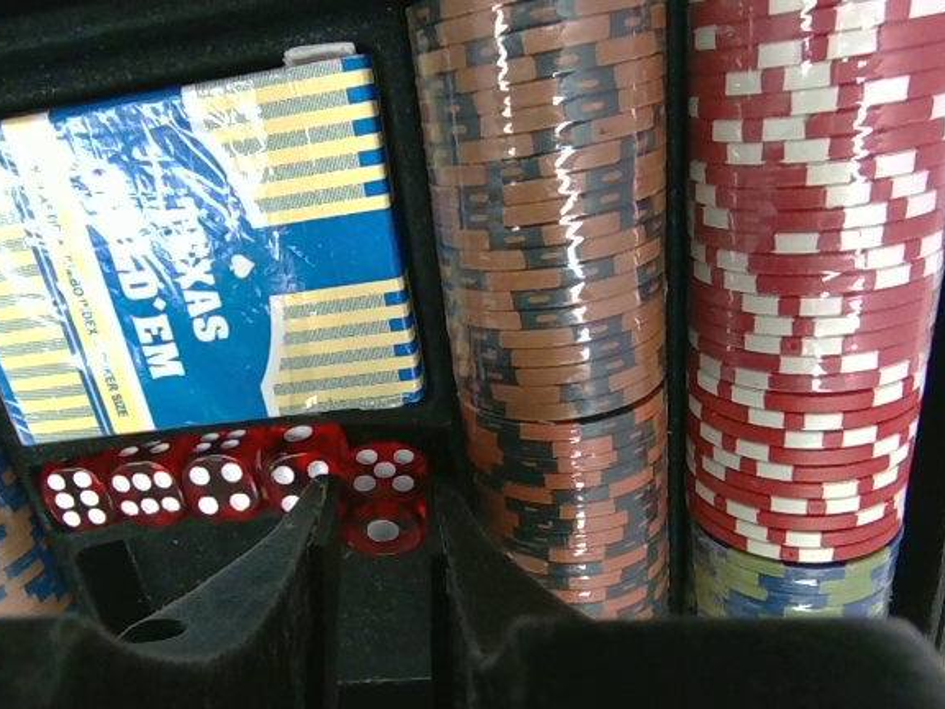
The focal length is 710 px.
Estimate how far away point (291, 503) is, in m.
0.157
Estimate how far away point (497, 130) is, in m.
0.104
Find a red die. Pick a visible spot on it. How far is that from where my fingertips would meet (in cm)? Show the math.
Where the fingertips would meet: pixel (390, 488), depth ~ 14.9 cm
Red die: pixel (384, 476), depth ~ 14.9 cm
Forward = object depth - fingertip depth = 14.9 - 14.9 = 0.0 cm
Right of the fingertips ~ -0.1 cm
Down from the fingertips ~ -0.2 cm
Distance = sqrt(forward**2 + right**2 + down**2) = sqrt(0.0**2 + (-0.1)**2 + (-0.2)**2) = 0.2 cm
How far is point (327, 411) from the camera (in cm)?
15.0
